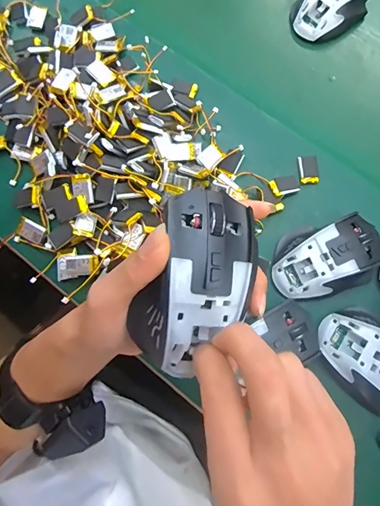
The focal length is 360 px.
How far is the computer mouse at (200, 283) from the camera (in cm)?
21.8
